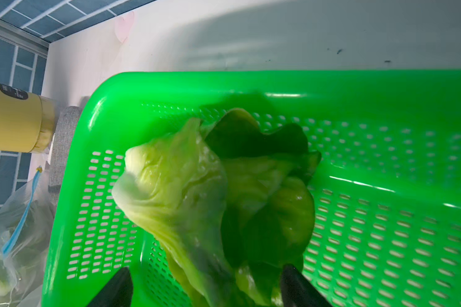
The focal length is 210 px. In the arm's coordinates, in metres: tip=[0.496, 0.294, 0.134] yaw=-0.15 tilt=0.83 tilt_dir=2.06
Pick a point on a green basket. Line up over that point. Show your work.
Green basket: pixel (401, 129)
Where the gripper would land: (270, 235)
Gap right in the image: about 0.081 m
Gap up in the image: about 0.060 m
Image right, in the arm's axes = (cos(yaw), sin(yaw)) = (cos(-0.15), sin(-0.15)) = (0.989, -0.149)
Image up, in the arm's axes = (-sin(yaw), cos(yaw)) = (0.149, 0.989)
Move = gap right * image right + gap up * image up = 0.081 * (0.989, -0.149) + 0.060 * (0.149, 0.989) = (0.089, 0.047) m
Goal = tip + move = (0.496, 0.294) + (0.089, 0.047) = (0.585, 0.341) m
Length of the move = sqrt(0.089^2 + 0.047^2) = 0.101 m
Lined up to begin with (within 0.02 m)? 0.101 >= 0.02, so no
